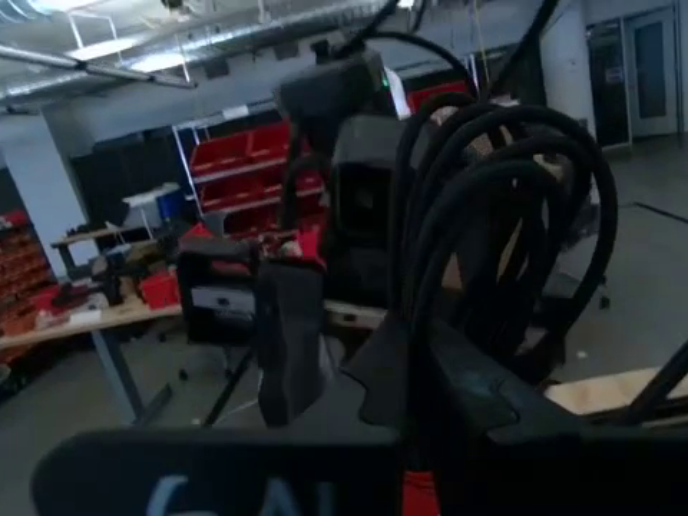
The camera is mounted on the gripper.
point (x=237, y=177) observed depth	4.36 m.
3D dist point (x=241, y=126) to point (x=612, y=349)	4.18 m.
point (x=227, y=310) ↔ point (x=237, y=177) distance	4.30 m.
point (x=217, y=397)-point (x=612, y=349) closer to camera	Point (x=612, y=349).
